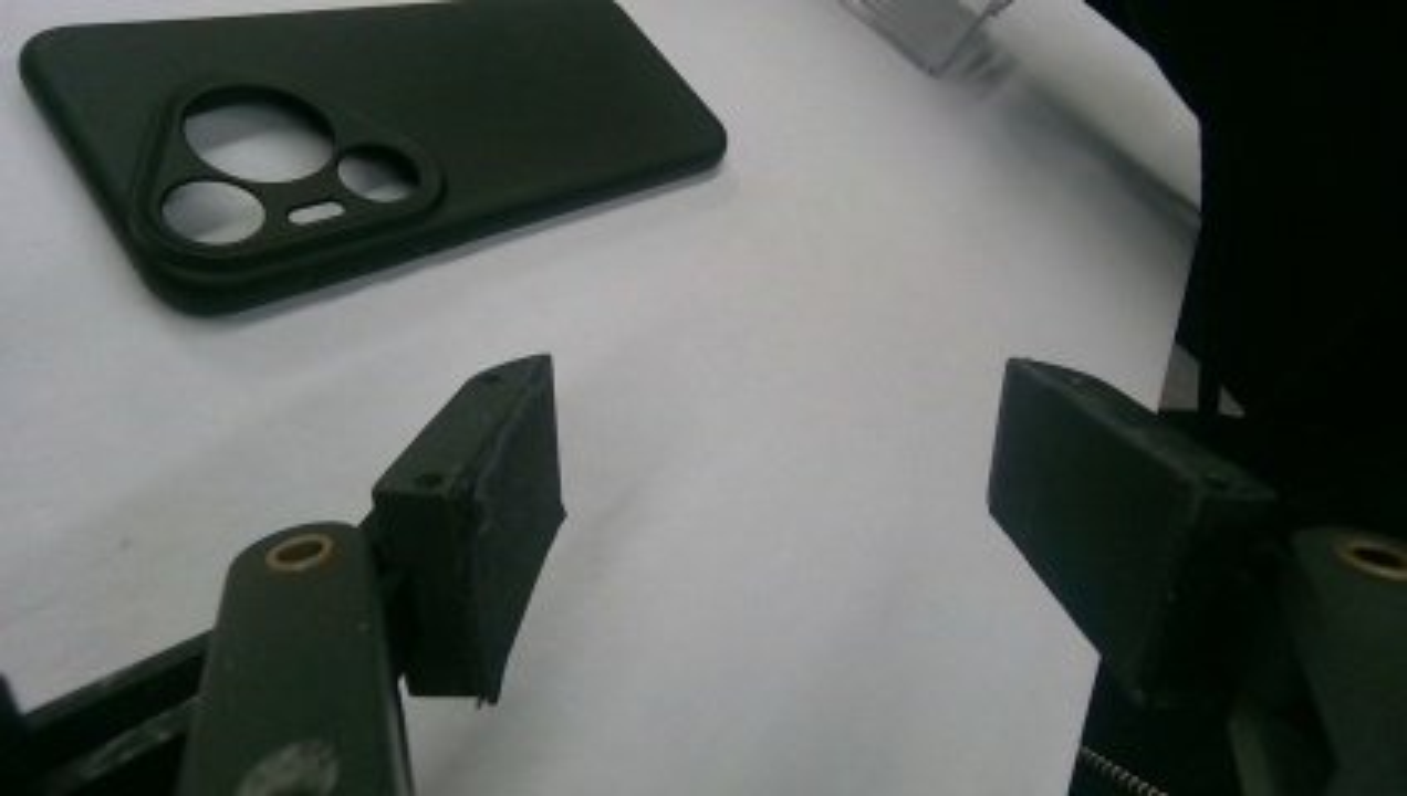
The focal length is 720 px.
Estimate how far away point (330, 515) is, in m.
0.14
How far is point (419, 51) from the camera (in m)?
0.20
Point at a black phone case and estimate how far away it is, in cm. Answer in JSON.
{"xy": [519, 94], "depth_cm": 20.4}
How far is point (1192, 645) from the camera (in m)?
0.07
